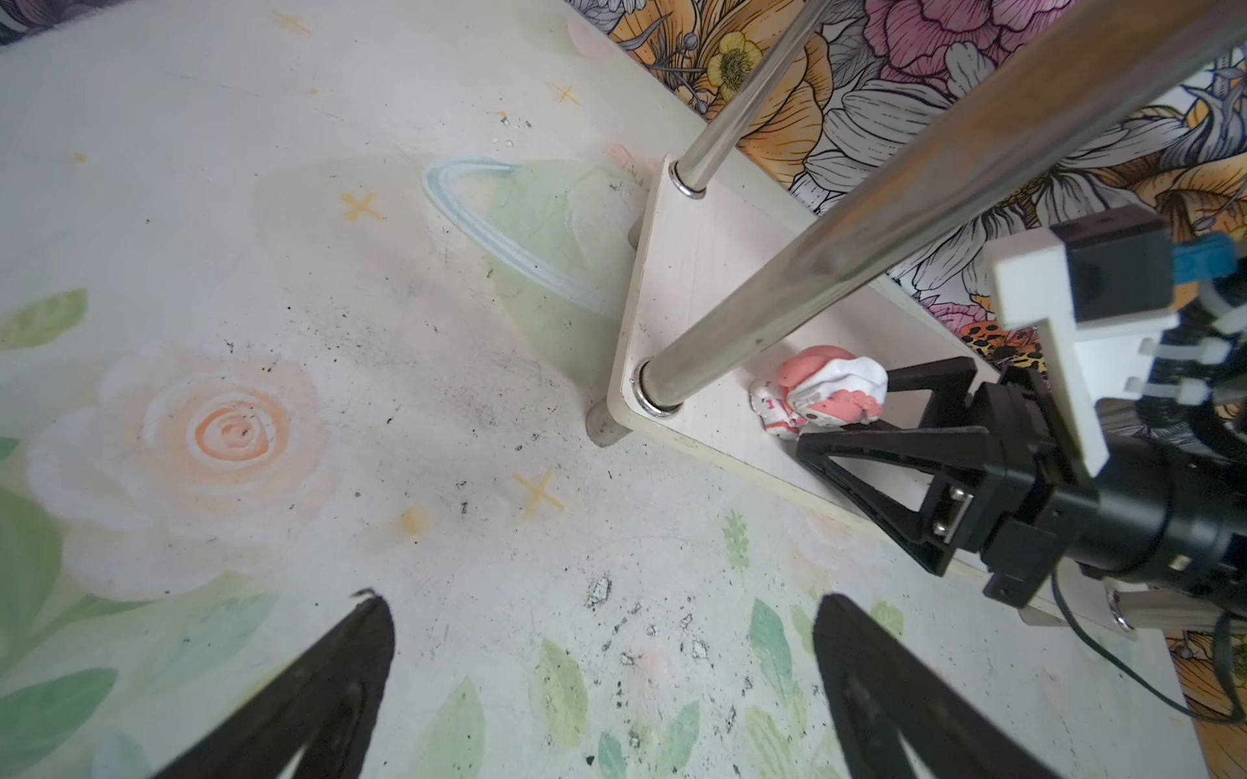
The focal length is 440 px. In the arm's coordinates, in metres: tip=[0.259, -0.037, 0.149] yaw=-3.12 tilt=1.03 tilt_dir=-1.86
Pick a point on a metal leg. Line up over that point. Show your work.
Metal leg: pixel (1114, 52)
Spot straight below the gripper: (466, 625)
Gap right in the image ≈ 0.058 m
Gap up in the image ≈ 0.090 m
Image right, in the arm's axes = (cos(yaw), sin(yaw)) = (cos(-3.12), sin(-3.12)) = (-1.000, -0.022)
Image up, in the arm's axes = (-sin(yaw), cos(yaw)) = (0.022, -1.000)
Move = gap right × image right + gap up × image up = 0.058 × (-1.000, -0.022) + 0.090 × (0.022, -1.000) = (-0.056, -0.091) m
Target = tip + move = (0.259, -0.037) + (-0.056, -0.091) = (0.203, -0.128) m
Distance to move = √((-0.056)² + (-0.091)²) = 0.107 m
Lined up already (within 0.02 m)? 0.107 ≥ 0.02, so no
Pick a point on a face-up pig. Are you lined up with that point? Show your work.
Face-up pig: pixel (829, 387)
Spot straight below the gripper: (466, 625)
Gap right in the image ≈ 0.128 m
Gap up in the image ≈ 0.091 m
Image right, in the arm's axes = (cos(yaw), sin(yaw)) = (cos(-3.12), sin(-3.12)) = (-1.000, -0.022)
Image up, in the arm's axes = (-sin(yaw), cos(yaw)) = (0.022, -1.000)
Move = gap right × image right + gap up × image up = 0.128 × (-1.000, -0.022) + 0.091 × (0.022, -1.000) = (-0.126, -0.094) m
Target = tip + move = (0.259, -0.037) + (-0.126, -0.094) = (0.133, -0.131) m
Distance to move = √((-0.126)² + (-0.094)²) = 0.157 m
Lined up (within 0.02 m)? 0.157 ≥ 0.02, so no
